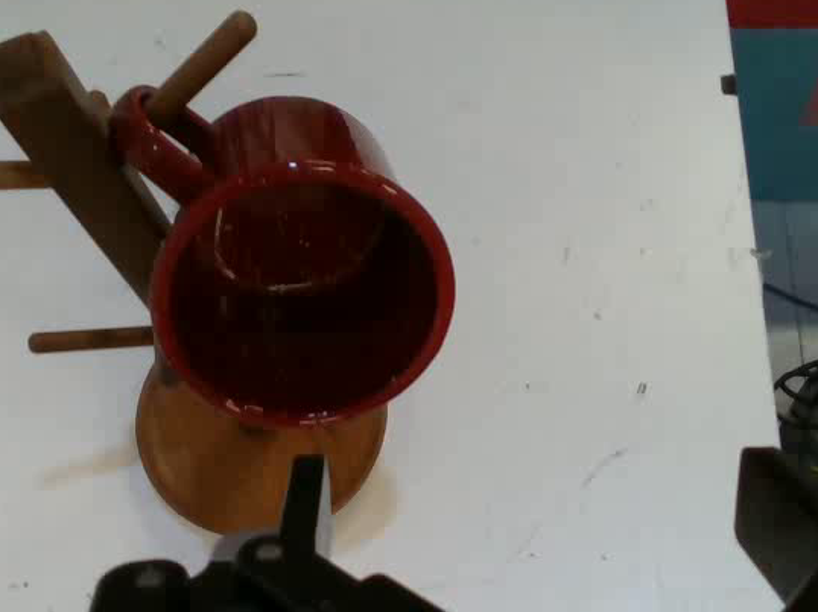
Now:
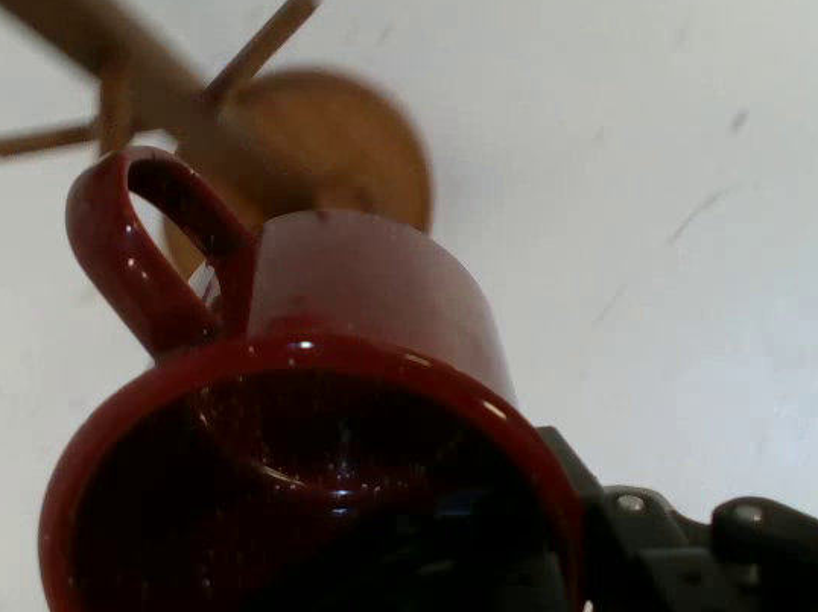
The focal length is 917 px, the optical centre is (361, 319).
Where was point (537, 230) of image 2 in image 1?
[475, 459]
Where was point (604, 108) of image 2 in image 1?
[536, 362]
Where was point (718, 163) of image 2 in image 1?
[628, 419]
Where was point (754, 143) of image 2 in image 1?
[658, 406]
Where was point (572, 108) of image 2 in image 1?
[509, 358]
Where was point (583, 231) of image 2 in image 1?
[514, 464]
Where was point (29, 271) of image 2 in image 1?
out of view
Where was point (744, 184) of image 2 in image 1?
[649, 439]
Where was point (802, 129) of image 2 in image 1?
[696, 399]
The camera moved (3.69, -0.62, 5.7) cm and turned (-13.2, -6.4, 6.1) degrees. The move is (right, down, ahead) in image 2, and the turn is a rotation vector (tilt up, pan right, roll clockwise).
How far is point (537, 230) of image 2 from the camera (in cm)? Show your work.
Same point in image 1: (475, 459)
Lens distortion: small
Without the rotation = (475, 459) rotated by (13.2, 6.4, -6.1) degrees = (583, 229)
Disparity in x = 583 - 537 = 46 px
Pixels from centre = 583 - 361 = 222 px
Depth = (focal length · move right - pixels from centre · move ahead) / disparity = (917 · 3.69 - 222 · 5.7) / 46 = (3383.73 - 1265.4) / 46 = 2118.33 / 46 = 46.1 cm
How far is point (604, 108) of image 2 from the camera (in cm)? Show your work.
Same point in image 1: (536, 362)
Lens distortion: small
Without the rotation = (536, 362) rotated by (13.2, 6.4, -6.1) degrees = (642, 121)
Disparity in x = 642 - 604 = 38 px
Pixels from centre = 642 - 361 = 281 px
Depth = (focal length · move right - pixels from centre · move ahead) / disparity = (917 · 3.69 - 281 · 5.7) / 38 = (3383.73 - 1601.7) / 38 = 1782.03 / 38 = 46.9 cm
